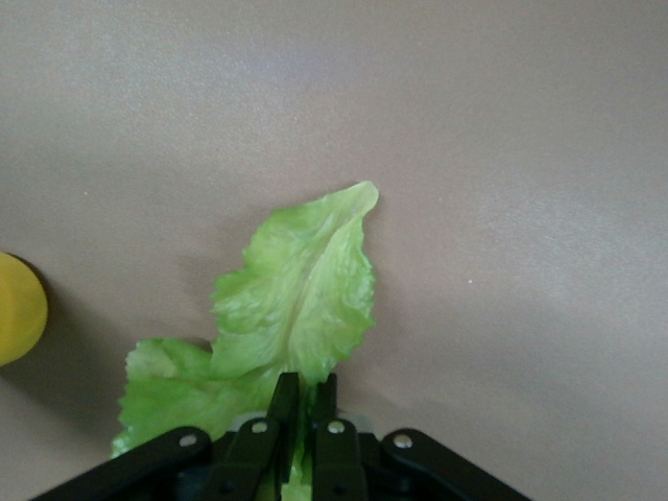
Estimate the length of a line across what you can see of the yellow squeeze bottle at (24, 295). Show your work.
Physical span ≈ 3.6 cm
Edges: (24, 262), (24, 355)
Apparent span = 355 − 262 = 93 px
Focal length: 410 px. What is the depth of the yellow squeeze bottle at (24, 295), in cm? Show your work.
Depth = focal length × physical span ÷ apparent span = 410 × 3.6 ÷ 93 = 15.9 cm
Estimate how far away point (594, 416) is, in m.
0.171
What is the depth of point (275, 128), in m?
0.159
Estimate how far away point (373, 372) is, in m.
0.168
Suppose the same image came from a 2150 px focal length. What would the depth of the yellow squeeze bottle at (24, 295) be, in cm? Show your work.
Depth = focal length × physical span ÷ apparent span = 2150 × 3.6 ÷ 93 = 83.2 cm
